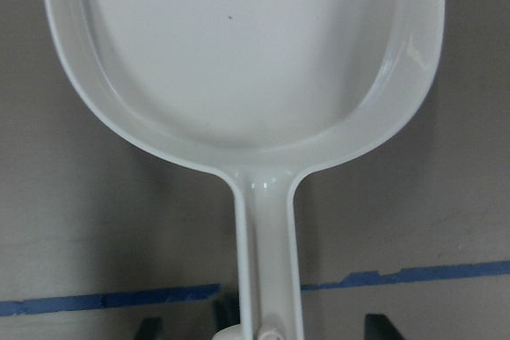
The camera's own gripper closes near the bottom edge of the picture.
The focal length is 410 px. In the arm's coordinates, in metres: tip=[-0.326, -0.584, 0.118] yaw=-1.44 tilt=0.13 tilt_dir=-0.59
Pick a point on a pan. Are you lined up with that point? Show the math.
Pan: at (246, 61)
Going straight down, the gripper lands at: (250, 303)
Error right in the picture ≈ 0.009 m
Error up in the picture ≈ 0.137 m
Picture right, in the arm's axes = (cos(yaw), sin(yaw)) = (cos(-1.44), sin(-1.44)) = (0.130, -0.991)
Picture up, in the arm's axes = (-sin(yaw), cos(yaw)) = (0.991, 0.130)
Move = error right * picture right + error up * picture up = 0.009 * (0.130, -0.991) + 0.137 * (0.991, 0.130) = (0.137, 0.009) m
Goal = tip + move = (-0.326, -0.584) + (0.137, 0.009) = (-0.189, -0.575) m
Distance to move = sqrt(0.137^2 + 0.009^2) = 0.137 m
Lined up (within 0.02 m)? 0.137 >= 0.02, so no
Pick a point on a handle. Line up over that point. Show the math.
Handle: at (268, 264)
Going straight down, the gripper lands at: (250, 303)
Error right in the picture ≈ 0.010 m
Error up in the picture ≈ 0.017 m
Picture right, in the arm's axes = (cos(yaw), sin(yaw)) = (cos(-1.44), sin(-1.44)) = (0.130, -0.991)
Picture up, in the arm's axes = (-sin(yaw), cos(yaw)) = (0.991, 0.130)
Move = error right * picture right + error up * picture up = 0.010 * (0.130, -0.991) + 0.017 * (0.991, 0.130) = (0.018, -0.008) m
Goal = tip + move = (-0.326, -0.584) + (0.018, -0.008) = (-0.308, -0.592) m
Distance to move = sqrt(0.018^2 + (-0.008)^2) = 0.01970 m
Lined up before moving (within 0.02 m)? 0.01970 < 0.02, so yes
